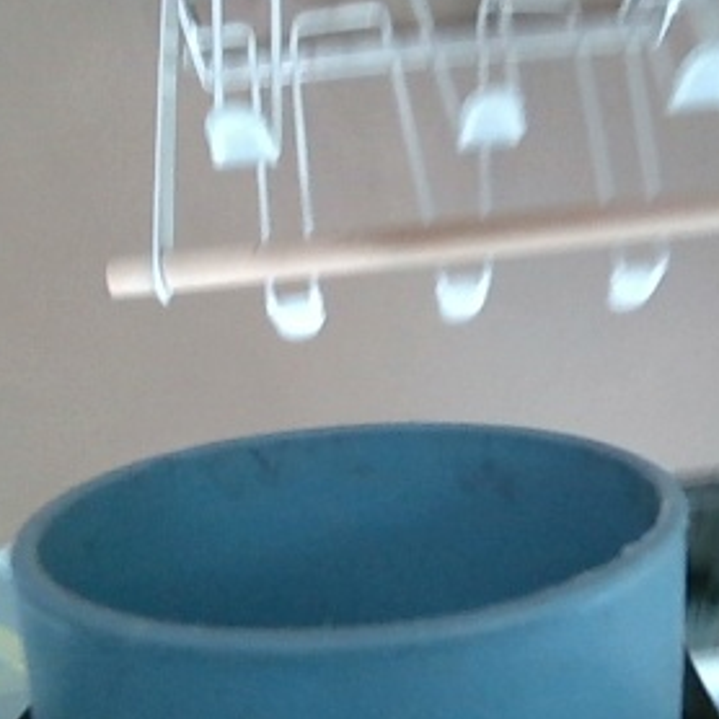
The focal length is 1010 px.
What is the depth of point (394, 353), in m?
0.749
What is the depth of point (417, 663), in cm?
9.0
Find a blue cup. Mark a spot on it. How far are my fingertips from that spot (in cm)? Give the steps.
Where the fingertips would meet: at (387, 705), depth ≈ 16.4 cm
Blue cup: at (355, 663), depth ≈ 8.9 cm
Forward = object depth - fingertip depth = 8.9 - 16.4 = -7.5 cm
Right of the fingertips ≈ 0.2 cm
Down from the fingertips ≈ -3.2 cm
Straight-line distance = sqrt(forward^2 + right^2 + down^2) = sqrt((-7.5)^2 + 0.2^2 + (-3.2)^2) = 8.2 cm
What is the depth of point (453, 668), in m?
0.091
